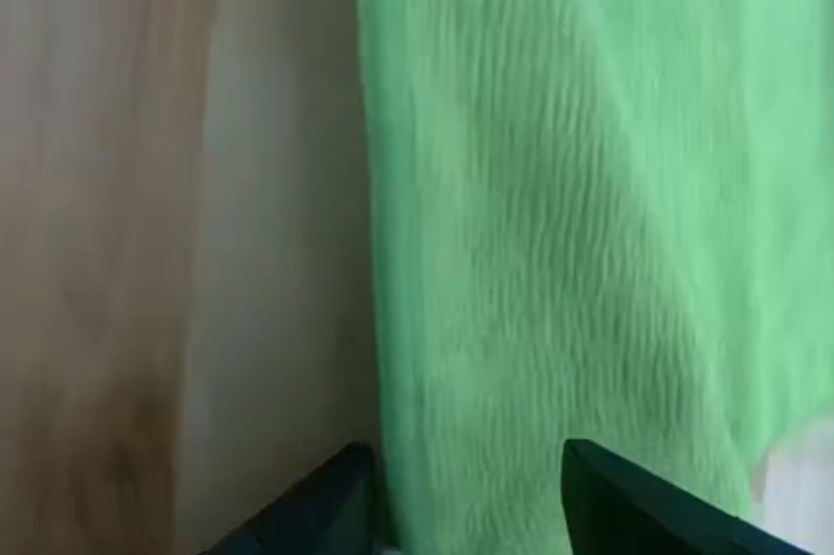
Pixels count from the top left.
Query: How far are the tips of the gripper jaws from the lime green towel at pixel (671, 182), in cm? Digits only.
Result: 8.8
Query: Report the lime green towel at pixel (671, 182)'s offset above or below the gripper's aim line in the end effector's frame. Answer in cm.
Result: 4.3 up
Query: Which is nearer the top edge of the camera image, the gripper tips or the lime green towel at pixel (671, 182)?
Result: the lime green towel at pixel (671, 182)
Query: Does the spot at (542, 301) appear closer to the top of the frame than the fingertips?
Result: yes
